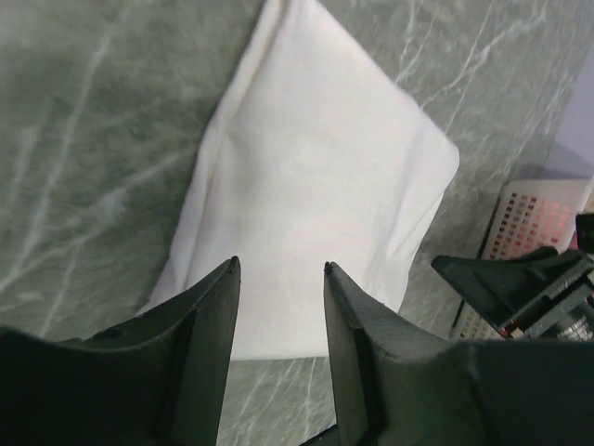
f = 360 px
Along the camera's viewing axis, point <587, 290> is 31.0cm out.
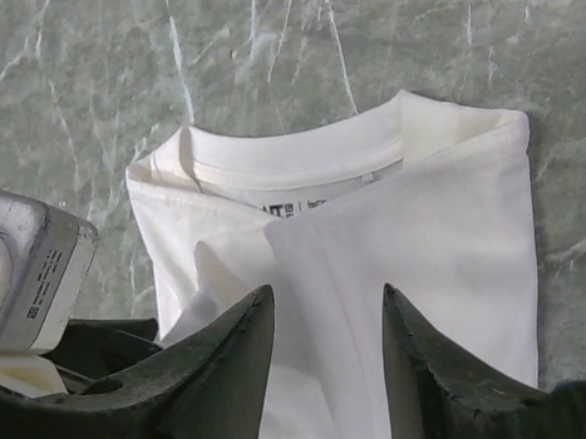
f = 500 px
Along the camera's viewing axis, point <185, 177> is 31.4cm out.
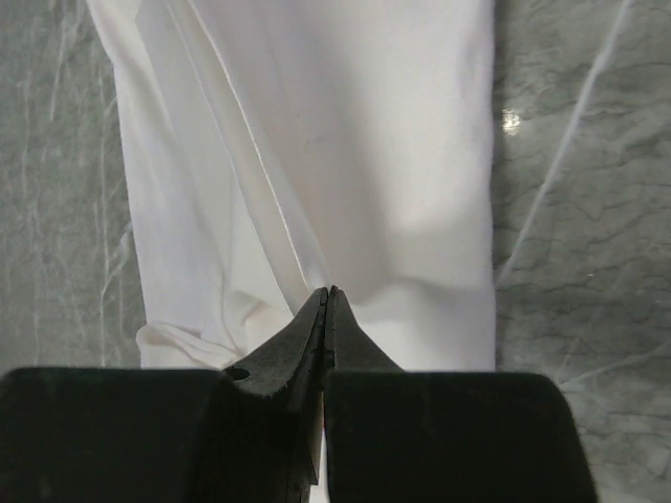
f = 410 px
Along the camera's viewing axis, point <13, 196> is 40.8cm out.
